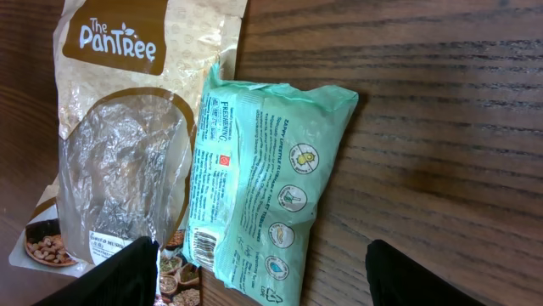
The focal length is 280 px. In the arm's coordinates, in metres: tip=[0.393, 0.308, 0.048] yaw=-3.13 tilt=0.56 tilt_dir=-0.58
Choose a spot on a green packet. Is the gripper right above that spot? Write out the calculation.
Green packet: at (272, 126)
Going straight down, the gripper lands at: (300, 223)
Offset right in the image: about -0.013 m
Offset up in the image: about 0.042 m
Image right, in the arm's axes = (cos(yaw), sin(yaw)) = (cos(-3.13), sin(-3.13)) = (-1.000, -0.012)
Image up, in the arm's axes = (-sin(yaw), cos(yaw)) = (0.012, -1.000)
Move = offset right * image right + offset up * image up = -0.013 * (-1.000, -0.012) + 0.042 * (0.012, -1.000) = (0.014, -0.042) m
Goal = tip + move = (0.393, 0.308) + (0.014, -0.042) = (0.407, 0.266) m
Length of the move = sqrt(0.014^2 + (-0.042)^2) = 0.044 m
Lined up (within 0.02 m)? 0.044 >= 0.02, so no
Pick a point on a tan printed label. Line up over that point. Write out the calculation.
Tan printed label: at (115, 32)
Going straight down, the gripper lands at: (300, 223)
Offset right in the image: about -0.121 m
Offset up in the image: about 0.095 m
Image right, in the arm's axes = (cos(yaw), sin(yaw)) = (cos(-3.13), sin(-3.13)) = (-1.000, -0.012)
Image up, in the arm's axes = (-sin(yaw), cos(yaw)) = (0.012, -1.000)
Move = offset right * image right + offset up * image up = -0.121 * (-1.000, -0.012) + 0.095 * (0.012, -1.000) = (0.122, -0.094) m
Goal = tip + move = (0.393, 0.308) + (0.122, -0.094) = (0.515, 0.214) m
Length of the move = sqrt(0.122^2 + (-0.094)^2) = 0.154 m
Already lined up (within 0.02 m)? 0.154 >= 0.02, so no
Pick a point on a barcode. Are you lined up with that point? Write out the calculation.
Barcode: at (204, 241)
Going straight down, the gripper lands at: (300, 223)
Offset right in the image: about -0.061 m
Offset up in the image: about -0.025 m
Image right, in the arm's axes = (cos(yaw), sin(yaw)) = (cos(-3.13), sin(-3.13)) = (-1.000, -0.012)
Image up, in the arm's axes = (-sin(yaw), cos(yaw)) = (0.012, -1.000)
Move = offset right * image right + offset up * image up = -0.061 * (-1.000, -0.012) + (-0.025) * (0.012, -1.000) = (0.061, 0.026) m
Goal = tip + move = (0.393, 0.308) + (0.061, 0.026) = (0.454, 0.334) m
Length of the move = sqrt(0.061^2 + 0.026^2) = 0.066 m
Lined up (within 0.02 m)? 0.066 >= 0.02, so no
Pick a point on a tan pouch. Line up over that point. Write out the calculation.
Tan pouch: at (140, 47)
Going straight down, the gripper lands at: (300, 223)
Offset right in the image: about -0.105 m
Offset up in the image: about 0.086 m
Image right, in the arm's axes = (cos(yaw), sin(yaw)) = (cos(-3.13), sin(-3.13)) = (-1.000, -0.012)
Image up, in the arm's axes = (-sin(yaw), cos(yaw)) = (0.012, -1.000)
Move = offset right * image right + offset up * image up = -0.105 * (-1.000, -0.012) + 0.086 * (0.012, -1.000) = (0.106, -0.085) m
Goal = tip + move = (0.393, 0.308) + (0.106, -0.085) = (0.499, 0.223) m
Length of the move = sqrt(0.106^2 + (-0.085)^2) = 0.136 m
Already lined up (within 0.02 m)? 0.136 >= 0.02, so no
